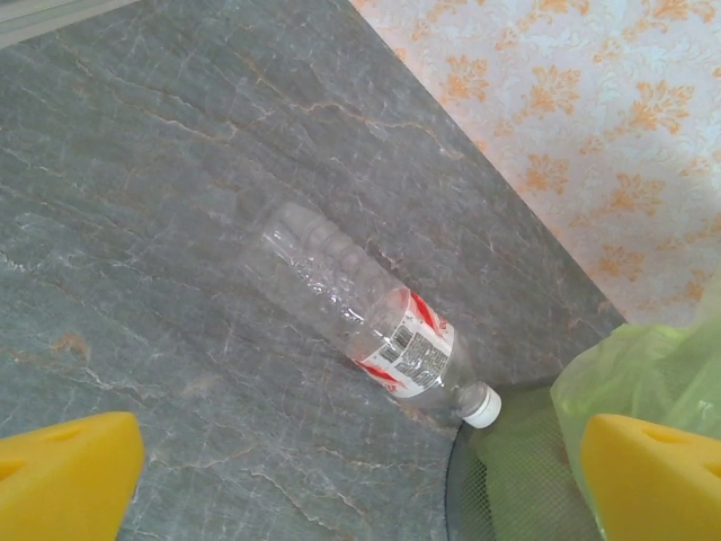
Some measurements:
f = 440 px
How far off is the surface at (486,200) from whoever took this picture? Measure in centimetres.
about 49.5 cm
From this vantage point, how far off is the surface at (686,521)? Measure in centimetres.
about 6.6 cm
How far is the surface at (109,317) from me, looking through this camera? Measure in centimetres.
about 26.6 cm
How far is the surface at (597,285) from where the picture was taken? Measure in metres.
about 0.556 m
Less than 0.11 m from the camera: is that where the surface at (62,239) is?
no
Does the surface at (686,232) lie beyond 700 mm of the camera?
no
